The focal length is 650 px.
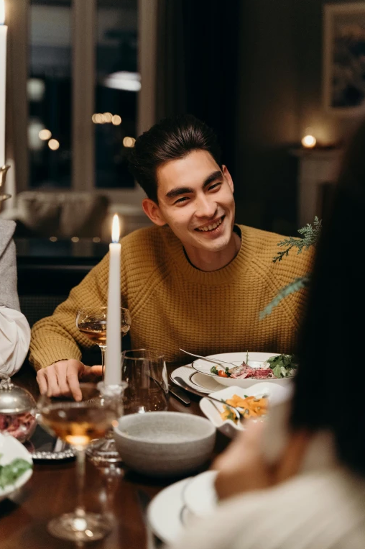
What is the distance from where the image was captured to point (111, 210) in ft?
20.3

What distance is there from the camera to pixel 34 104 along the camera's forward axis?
20.9ft

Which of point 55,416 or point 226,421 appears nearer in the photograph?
point 55,416

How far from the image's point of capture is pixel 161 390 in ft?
3.58

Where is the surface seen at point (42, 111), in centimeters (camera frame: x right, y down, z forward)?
(-137, -158, 637)

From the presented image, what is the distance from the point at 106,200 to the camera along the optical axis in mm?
5568

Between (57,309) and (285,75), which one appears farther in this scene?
(285,75)

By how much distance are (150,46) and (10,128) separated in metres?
1.52

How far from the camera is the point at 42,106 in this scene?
6.37 metres

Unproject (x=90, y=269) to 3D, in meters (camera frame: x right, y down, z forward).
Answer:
(-0.33, -0.02, 2.33)

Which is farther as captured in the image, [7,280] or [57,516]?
[7,280]

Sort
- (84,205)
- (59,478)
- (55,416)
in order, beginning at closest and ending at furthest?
(55,416) → (59,478) → (84,205)

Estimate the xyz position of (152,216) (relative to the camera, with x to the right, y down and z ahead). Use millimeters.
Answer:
(-88, -172, 1934)

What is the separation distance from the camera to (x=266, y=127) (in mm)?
6208

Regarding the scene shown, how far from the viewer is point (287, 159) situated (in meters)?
6.24

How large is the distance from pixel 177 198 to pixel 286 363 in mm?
609

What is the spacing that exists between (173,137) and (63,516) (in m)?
1.25

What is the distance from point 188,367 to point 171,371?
0.05 meters

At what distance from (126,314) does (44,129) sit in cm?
544

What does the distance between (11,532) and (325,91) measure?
5974 mm

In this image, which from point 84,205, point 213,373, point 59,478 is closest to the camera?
point 59,478

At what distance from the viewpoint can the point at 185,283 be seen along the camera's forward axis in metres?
1.89

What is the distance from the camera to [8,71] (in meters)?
5.97
